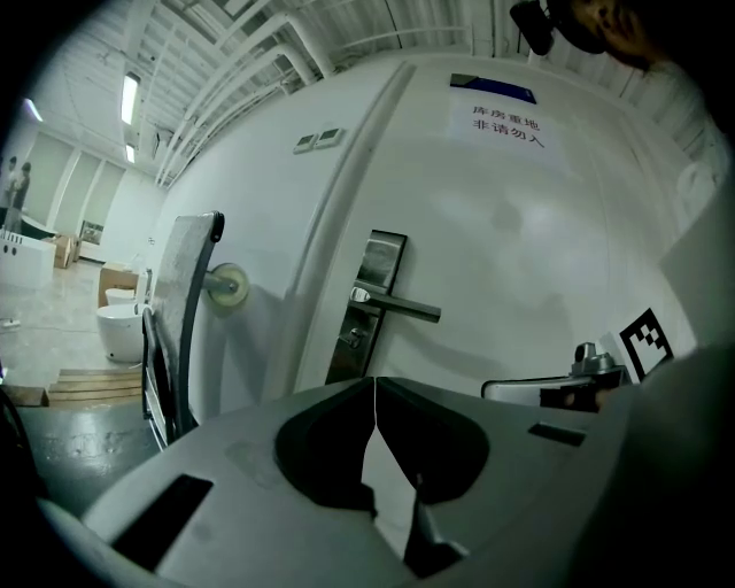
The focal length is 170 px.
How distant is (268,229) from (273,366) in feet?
1.294

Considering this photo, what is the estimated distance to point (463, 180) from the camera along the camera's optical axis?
0.917 feet

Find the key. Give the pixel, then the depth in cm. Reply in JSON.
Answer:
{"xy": [354, 338], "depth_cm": 29.8}

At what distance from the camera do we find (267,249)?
45.5cm

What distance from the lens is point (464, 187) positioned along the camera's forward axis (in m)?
0.278

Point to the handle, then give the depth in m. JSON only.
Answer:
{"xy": [397, 303], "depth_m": 0.230}

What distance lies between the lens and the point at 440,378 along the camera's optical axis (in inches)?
10.10

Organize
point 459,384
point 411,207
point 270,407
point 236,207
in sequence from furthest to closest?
point 236,207
point 411,207
point 459,384
point 270,407

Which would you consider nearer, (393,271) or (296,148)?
(393,271)

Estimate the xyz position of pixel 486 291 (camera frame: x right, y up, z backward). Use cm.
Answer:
(18.9, 0.3, -25.1)

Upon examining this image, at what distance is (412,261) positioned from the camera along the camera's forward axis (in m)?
0.295

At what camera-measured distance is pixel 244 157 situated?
0.665m

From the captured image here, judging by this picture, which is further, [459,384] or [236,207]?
[236,207]

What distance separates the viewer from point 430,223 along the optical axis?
29.3 cm

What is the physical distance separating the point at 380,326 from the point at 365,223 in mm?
203

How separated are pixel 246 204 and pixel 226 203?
0.220m

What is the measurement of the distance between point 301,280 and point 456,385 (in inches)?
14.40

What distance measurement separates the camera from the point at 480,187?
268 millimetres

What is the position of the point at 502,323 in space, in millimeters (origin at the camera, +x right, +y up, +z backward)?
(212, -49, -236)
